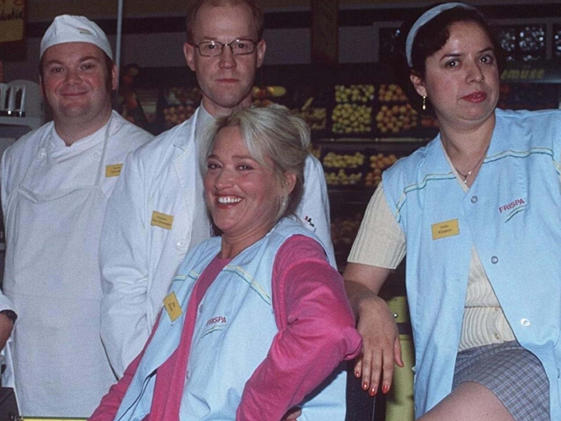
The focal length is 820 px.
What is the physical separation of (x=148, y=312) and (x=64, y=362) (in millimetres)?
576

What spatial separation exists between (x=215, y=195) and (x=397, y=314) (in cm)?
162

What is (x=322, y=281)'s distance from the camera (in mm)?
1755

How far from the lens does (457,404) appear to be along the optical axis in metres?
1.89

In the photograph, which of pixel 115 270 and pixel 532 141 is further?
pixel 115 270

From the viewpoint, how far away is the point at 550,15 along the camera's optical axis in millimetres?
7747

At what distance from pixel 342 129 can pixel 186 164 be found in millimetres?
3997

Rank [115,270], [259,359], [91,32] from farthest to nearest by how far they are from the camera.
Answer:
[91,32], [115,270], [259,359]

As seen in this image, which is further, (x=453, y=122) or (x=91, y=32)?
(x=91, y=32)

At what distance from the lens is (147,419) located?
1.93 meters

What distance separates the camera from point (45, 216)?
3.00 meters

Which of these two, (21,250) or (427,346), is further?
(21,250)

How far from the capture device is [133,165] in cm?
271

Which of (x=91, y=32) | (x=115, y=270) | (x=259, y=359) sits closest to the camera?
(x=259, y=359)

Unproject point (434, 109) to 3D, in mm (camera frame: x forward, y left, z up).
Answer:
(2293, -423, 280)

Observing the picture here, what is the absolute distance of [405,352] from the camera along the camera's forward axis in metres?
3.09

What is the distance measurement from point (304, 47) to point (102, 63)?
5627 millimetres

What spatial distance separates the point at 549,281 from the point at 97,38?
75.5 inches

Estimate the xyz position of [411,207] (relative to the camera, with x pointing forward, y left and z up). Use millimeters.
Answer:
(2270, -357, 9)

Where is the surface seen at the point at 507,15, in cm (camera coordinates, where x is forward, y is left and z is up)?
(788, -213, 184)

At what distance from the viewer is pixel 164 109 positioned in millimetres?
6821

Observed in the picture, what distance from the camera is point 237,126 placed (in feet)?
6.76

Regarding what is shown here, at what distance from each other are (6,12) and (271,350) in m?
4.56
